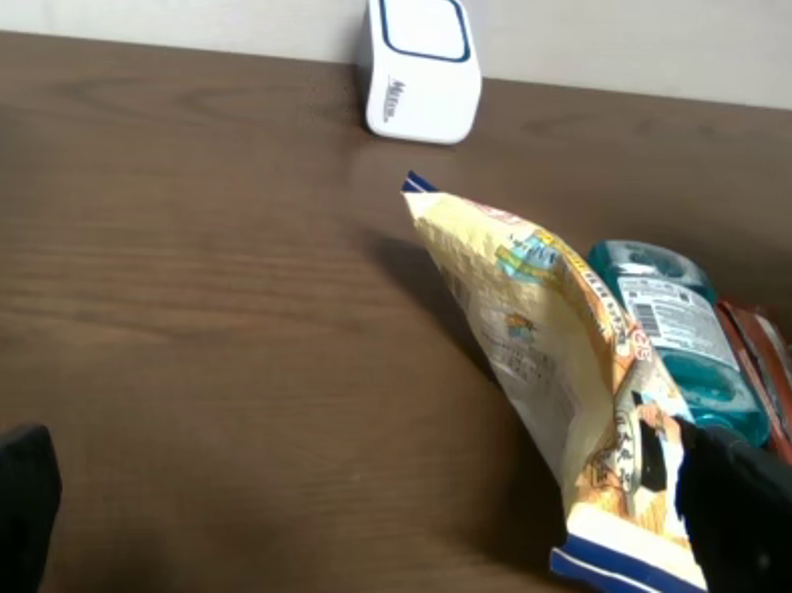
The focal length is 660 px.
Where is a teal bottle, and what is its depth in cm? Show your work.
Location: (662, 288)
Endpoints: (629, 241), (764, 443)
Size in the image = sqrt((764 - 629)^2 + (443 - 241)^2) = 243 px
Real size: about 13.2 cm
Depth = focal length * real size / size in the image = 660 * 13.2 / 243 = 35.9 cm
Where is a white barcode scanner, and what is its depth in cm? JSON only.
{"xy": [421, 67], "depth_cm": 49.6}
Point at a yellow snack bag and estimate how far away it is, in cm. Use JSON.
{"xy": [581, 372], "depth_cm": 24.5}
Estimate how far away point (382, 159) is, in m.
0.492
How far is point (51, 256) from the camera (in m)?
0.339
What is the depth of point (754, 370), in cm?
34.5
